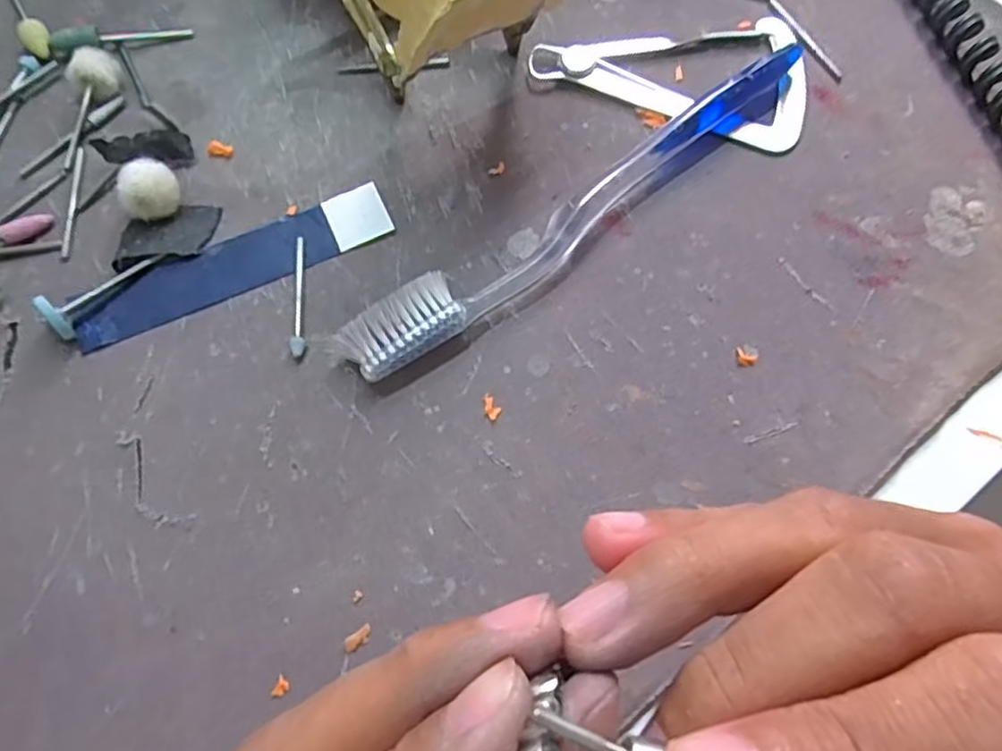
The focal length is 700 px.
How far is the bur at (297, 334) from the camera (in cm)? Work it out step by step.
Edge pixels: (298, 236), (297, 361)
Physical span across the line of sight ≈ 3.9 cm
Span in pixels = √((298 - 297)² + (361 - 236)²) = 125 px
Depth = focal length × physical span / span in pixels = 700 × 3.9 / 125 = 21.8 cm
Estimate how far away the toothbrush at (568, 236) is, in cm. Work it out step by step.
Edge pixels: (332, 354), (801, 56)
Physical span across the line of sight ≈ 18.0 cm
Span in pixels = √((801 - 332)² + (354 - 56)²) = 556 px
Depth = focal length × physical span / span in pixels = 700 × 18.0 / 556 = 22.7 cm
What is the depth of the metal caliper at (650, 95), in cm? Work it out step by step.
Edge pixels: (532, 47), (802, 132)
Physical span across the line of sight ≈ 10.2 cm
Span in pixels = √((802 - 532)² + (132 - 47)²) = 283 px
Depth = focal length × physical span / span in pixels = 700 × 10.2 / 283 = 25.2 cm
